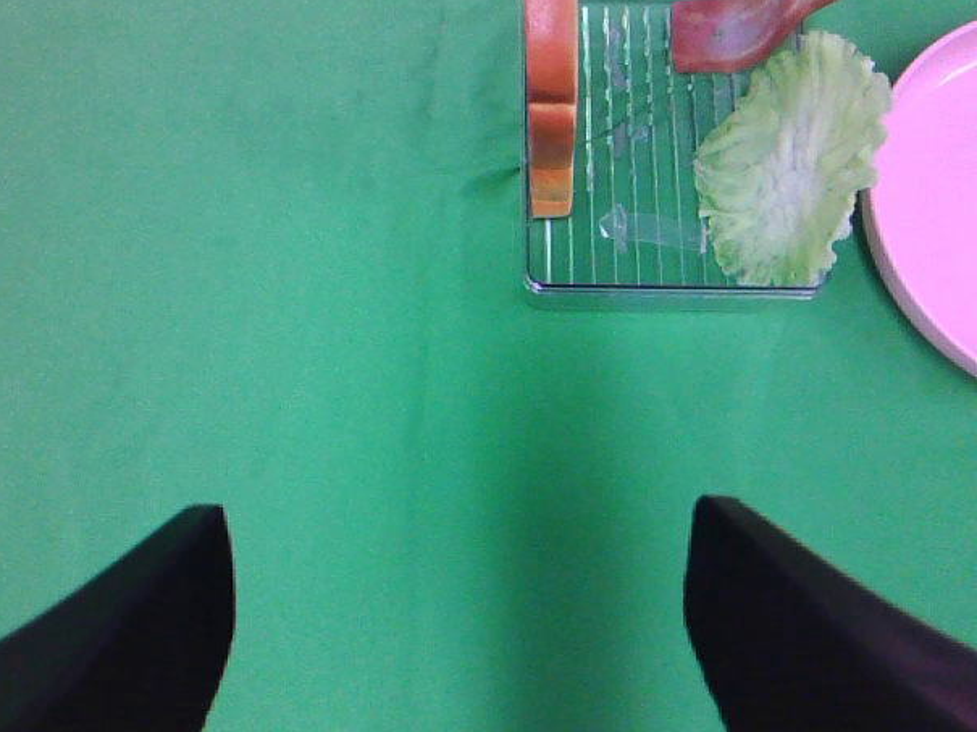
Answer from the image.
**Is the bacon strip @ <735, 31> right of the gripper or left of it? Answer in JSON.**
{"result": "right"}

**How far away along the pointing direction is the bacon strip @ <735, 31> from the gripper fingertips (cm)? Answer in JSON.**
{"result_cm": 35.5}

